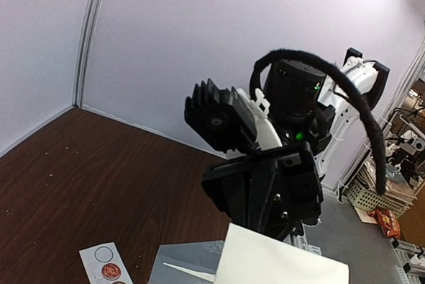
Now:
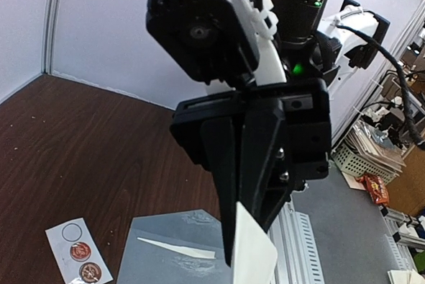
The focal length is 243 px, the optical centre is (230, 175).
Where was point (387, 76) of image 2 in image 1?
[395, 114]
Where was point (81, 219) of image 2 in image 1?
[112, 243]
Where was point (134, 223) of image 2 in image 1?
[160, 250]
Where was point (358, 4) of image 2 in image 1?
[360, 54]
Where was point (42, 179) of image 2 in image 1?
[76, 205]
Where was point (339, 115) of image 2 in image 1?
[351, 153]
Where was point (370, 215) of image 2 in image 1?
[381, 247]
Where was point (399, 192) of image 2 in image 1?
[415, 224]
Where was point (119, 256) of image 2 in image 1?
[146, 278]
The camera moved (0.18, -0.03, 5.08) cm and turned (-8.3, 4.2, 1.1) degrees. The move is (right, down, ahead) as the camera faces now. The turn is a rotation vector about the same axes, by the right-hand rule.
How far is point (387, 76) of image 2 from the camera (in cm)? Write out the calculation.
In image 1: (395, 114)
Lens distortion: too large to triangulate
Estimated depth ≈ 60.4 cm
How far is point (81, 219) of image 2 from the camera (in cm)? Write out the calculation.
In image 1: (112, 243)
Lens distortion: too large to triangulate
Estimated depth ≈ 33.3 cm
